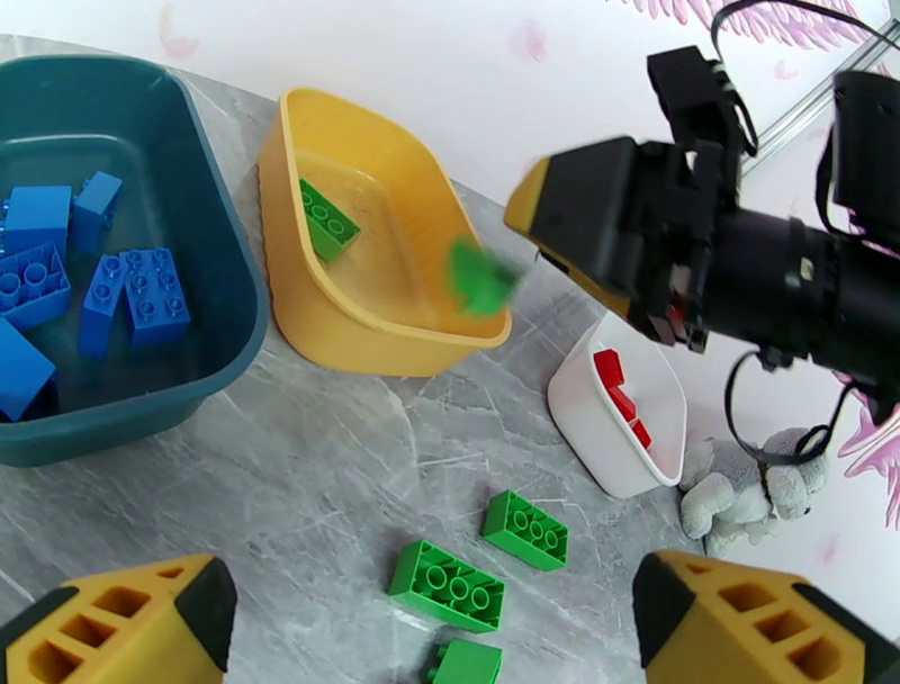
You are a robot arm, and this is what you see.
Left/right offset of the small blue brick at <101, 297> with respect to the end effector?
Left 145 mm.
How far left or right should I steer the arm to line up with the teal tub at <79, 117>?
Left 240 mm.
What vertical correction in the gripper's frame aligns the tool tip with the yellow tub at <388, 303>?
Down 45 mm.
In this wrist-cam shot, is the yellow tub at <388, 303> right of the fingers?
No.
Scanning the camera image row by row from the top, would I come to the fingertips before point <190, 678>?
Yes.
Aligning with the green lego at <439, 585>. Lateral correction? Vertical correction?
Left 1 mm; down 126 mm.
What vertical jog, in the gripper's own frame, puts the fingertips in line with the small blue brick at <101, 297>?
Up 31 mm.
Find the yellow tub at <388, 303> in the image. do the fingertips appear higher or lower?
Lower.
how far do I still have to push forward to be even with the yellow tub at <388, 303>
271 mm.
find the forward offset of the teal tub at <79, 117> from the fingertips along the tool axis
201 mm.
